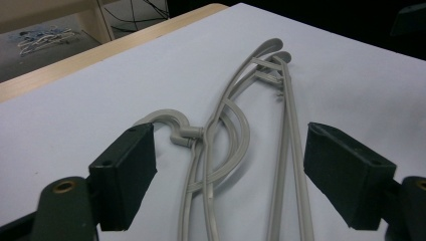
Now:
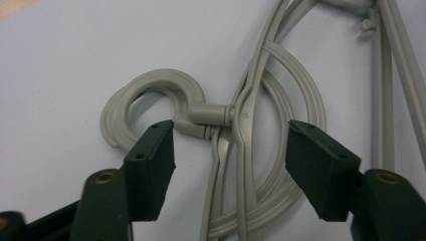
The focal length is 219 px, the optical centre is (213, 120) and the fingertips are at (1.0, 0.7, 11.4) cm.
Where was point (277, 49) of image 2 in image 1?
[230, 102]
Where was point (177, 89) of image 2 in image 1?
[173, 120]
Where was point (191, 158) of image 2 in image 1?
[179, 157]
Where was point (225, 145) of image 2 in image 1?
[199, 150]
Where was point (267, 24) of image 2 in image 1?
[225, 89]
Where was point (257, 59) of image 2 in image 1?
[218, 106]
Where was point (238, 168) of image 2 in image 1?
[204, 159]
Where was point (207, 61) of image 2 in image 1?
[192, 107]
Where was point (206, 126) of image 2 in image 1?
[189, 139]
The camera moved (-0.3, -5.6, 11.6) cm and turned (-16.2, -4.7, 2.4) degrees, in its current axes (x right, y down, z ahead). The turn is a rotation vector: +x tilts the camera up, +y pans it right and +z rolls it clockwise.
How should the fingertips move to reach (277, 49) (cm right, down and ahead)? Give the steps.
Same point in image 1: (230, 102)
Lens distortion: small
Without the rotation = (230, 102) rotated by (16.2, 4.7, -2.4) degrees = (248, 35)
Parallax in x = 248 - 277 = -29 px
Pixels from centre = 248 - 213 = 35 px
Depth = (focal length * move right - pixels from centre * move ahead) / parallax = (219 * (-0.3) - 35 * 11.6) / (-29) = (-65.7 - 406) / (-29) = -471.7 / (-29) = 16.3 cm
Right of the camera = (x - centre x) * depth / focal length = (277 - 213) * 16.3 / 219 = 4.8 cm
Down from the camera = (y - centre y) * depth / focal length = (49 - 120) * 16.3 / 219 = -5.3 cm
Offset = (right, down, depth) - fingertips = (4.8, -5.3, 16.3) - (1.0, 0.7, 11.4) = (3.8, -6.0, 4.9) cm
Is that point where the fingertips would close? no
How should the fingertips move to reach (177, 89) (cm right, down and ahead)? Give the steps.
Same point in image 1: (173, 120)
Lens distortion: small
Without the rotation = (173, 120) rotated by (16.2, 4.7, -2.4) degrees = (189, 58)
Parallax in y = 58 - 89 = -31 px
Pixels from centre = 58 - 120 = -62 px
Depth = (focal length * move down - pixels from centre * move ahead) / parallax = (219 * (-5.6) - (-62) * 11.6) / (-31) = (-1226.4 - (-719.2)) / (-31) = -507.2 / (-31) = 16.4 cm
Right of the camera = (x - centre x) * depth / focal length = (177 - 213) * 16.4 / 219 = -2.7 cm
Down from the camera = (y - centre y) * depth / focal length = (89 - 120) * 16.4 / 219 = -2.3 cm
Offset = (right, down, depth) - fingertips = (-2.7, -2.3, 16.4) - (1.0, 0.7, 11.4) = (-3.7, -3.0, 5.0) cm
Is that point where the fingertips would close? no
